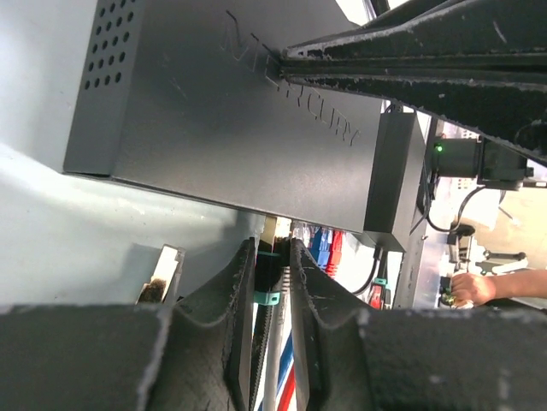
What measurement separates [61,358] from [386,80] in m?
0.10

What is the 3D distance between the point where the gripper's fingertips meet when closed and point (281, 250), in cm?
0.7

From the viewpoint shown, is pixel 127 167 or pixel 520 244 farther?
pixel 520 244

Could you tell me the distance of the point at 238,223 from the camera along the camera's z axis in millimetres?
154

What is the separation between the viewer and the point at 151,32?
80 mm

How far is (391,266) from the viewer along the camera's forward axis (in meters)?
0.40

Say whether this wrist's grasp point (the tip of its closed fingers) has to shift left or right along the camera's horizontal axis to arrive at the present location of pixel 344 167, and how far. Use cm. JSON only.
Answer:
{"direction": "right", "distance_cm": 3.7}

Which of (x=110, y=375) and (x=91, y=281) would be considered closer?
(x=110, y=375)

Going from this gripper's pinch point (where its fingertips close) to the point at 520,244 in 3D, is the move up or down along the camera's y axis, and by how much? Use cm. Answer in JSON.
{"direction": "down", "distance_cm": 42.4}

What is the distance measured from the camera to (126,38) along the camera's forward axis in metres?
0.08

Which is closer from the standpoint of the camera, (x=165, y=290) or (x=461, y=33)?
(x=461, y=33)

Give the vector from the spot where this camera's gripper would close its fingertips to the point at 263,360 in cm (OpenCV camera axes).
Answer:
(-0.4, 5.4, 0.7)

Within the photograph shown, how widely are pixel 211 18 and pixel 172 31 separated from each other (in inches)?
0.64

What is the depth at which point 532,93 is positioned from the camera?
8.3cm

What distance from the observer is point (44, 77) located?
3.31 inches

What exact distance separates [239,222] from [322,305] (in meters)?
0.08

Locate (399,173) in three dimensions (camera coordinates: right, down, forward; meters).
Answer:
(0.096, -0.027, 0.259)

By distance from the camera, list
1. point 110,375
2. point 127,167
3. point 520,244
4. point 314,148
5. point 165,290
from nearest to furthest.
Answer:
point 110,375, point 127,167, point 165,290, point 314,148, point 520,244

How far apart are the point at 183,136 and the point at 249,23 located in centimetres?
4.8

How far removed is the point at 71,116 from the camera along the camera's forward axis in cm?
9.0

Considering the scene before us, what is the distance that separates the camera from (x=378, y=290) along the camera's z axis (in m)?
0.33

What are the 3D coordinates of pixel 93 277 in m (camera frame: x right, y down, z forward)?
(-0.055, 0.021, 0.099)

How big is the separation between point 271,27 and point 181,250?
8.6cm

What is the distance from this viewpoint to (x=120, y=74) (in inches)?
3.17

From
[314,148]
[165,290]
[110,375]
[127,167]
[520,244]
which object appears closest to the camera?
[110,375]

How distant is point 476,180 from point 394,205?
0.36m

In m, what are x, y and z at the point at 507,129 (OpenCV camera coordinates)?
(0.063, -0.021, 0.090)
